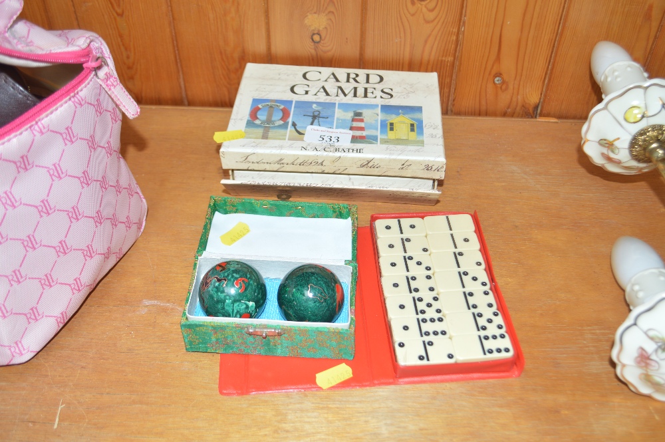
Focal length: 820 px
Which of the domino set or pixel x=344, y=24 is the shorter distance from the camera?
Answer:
domino set
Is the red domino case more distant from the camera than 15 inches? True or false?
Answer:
True
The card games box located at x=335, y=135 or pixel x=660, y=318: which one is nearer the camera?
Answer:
pixel x=660, y=318
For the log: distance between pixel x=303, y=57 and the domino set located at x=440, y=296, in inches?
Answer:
9.4
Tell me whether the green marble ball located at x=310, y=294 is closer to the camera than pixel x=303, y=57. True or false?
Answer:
True
